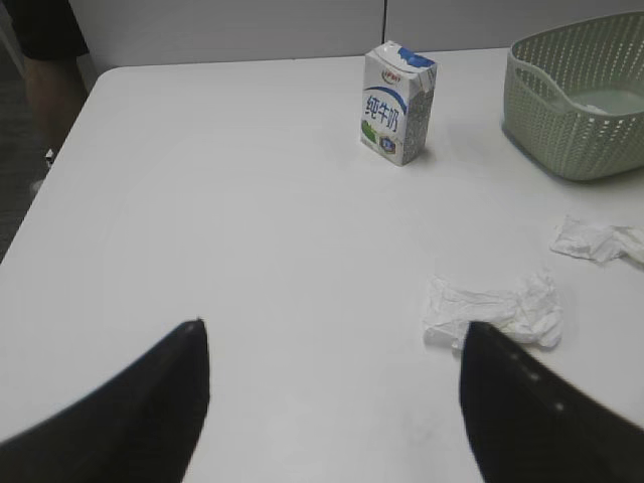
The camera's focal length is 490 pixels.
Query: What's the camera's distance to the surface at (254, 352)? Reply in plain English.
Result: In camera coordinates, the surface at (254, 352) has a depth of 385 mm.
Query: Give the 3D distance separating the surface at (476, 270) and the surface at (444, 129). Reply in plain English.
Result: The distance of the surface at (476, 270) from the surface at (444, 129) is about 202 mm.
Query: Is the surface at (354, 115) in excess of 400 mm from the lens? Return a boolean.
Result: true
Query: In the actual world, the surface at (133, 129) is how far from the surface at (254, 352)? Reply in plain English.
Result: The 3D distance between the surface at (133, 129) and the surface at (254, 352) comes to 340 mm.
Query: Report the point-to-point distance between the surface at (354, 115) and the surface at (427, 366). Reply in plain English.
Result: The distance separating the surface at (354, 115) and the surface at (427, 366) is roughly 327 mm.
